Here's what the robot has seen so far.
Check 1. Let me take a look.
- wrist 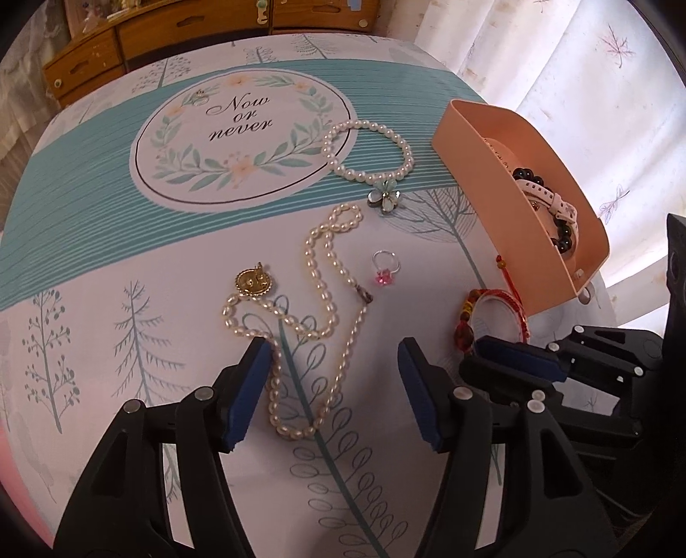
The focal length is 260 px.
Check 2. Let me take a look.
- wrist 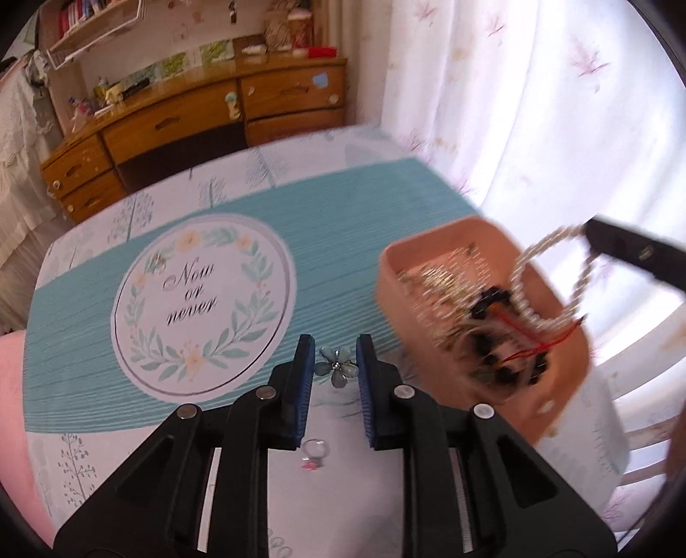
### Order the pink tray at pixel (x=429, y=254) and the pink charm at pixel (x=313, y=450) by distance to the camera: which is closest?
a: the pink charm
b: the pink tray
a

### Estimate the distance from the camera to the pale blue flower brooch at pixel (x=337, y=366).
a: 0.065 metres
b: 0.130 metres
b

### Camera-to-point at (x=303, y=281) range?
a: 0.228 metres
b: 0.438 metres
a

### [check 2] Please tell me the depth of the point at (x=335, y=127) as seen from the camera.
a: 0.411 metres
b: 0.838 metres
b

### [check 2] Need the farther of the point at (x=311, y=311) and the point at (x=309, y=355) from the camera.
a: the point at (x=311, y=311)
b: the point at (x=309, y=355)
a

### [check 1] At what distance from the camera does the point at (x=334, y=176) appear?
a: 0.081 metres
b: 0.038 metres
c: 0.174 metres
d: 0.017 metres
c

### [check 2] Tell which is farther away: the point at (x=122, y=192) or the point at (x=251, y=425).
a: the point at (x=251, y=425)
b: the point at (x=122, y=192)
b

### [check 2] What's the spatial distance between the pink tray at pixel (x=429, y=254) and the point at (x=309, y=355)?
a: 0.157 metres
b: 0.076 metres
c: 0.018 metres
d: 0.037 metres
a

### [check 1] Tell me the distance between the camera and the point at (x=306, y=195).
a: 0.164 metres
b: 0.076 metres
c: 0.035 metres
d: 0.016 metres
a

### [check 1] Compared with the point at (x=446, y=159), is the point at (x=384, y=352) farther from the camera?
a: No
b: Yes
a

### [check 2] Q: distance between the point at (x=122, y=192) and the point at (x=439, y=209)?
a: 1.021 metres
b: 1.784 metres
a

